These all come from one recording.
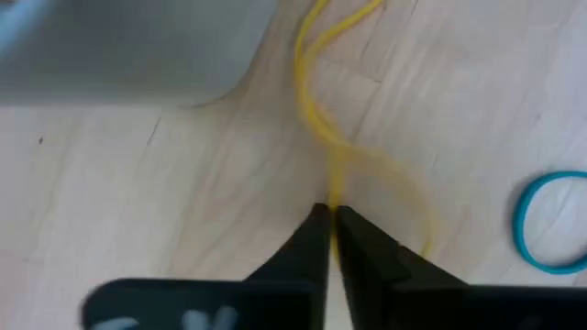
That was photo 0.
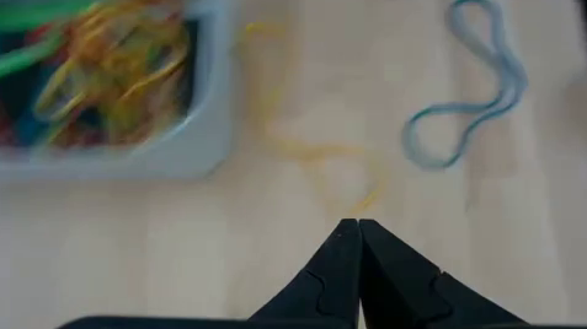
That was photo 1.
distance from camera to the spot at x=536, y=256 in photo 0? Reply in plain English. The depth is 99 mm.
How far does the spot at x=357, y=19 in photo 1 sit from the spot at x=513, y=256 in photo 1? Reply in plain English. approx 175 mm
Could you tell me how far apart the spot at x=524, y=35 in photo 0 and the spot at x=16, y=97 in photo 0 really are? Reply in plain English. That's roughly 161 mm.
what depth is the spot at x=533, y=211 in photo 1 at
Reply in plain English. Roughly 221 mm from the viewpoint.
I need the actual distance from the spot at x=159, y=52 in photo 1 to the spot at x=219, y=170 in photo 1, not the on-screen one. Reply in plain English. 78 mm or so.
